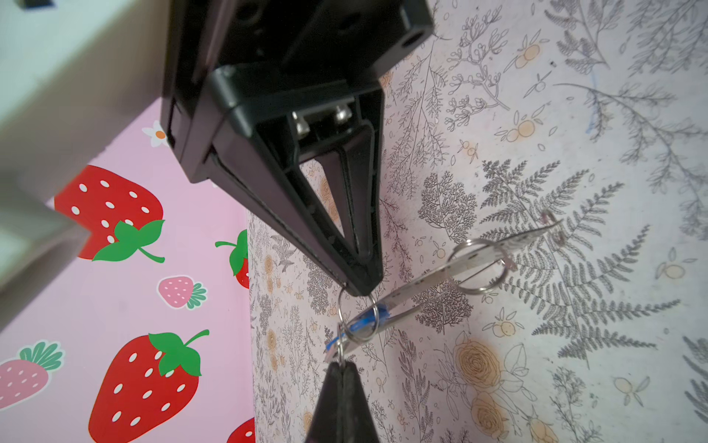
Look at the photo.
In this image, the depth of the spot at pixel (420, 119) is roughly 27.7 centimetres.
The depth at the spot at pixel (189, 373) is 53.9 centimetres.
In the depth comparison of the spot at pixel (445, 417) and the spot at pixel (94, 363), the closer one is the spot at pixel (445, 417).
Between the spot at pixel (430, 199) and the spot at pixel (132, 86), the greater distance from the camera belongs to the spot at pixel (430, 199).
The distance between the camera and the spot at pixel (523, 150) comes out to 20.4 centimetres.
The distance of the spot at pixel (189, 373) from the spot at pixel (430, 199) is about 60.1 centimetres.
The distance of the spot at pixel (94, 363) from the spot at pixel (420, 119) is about 66.5 centimetres.
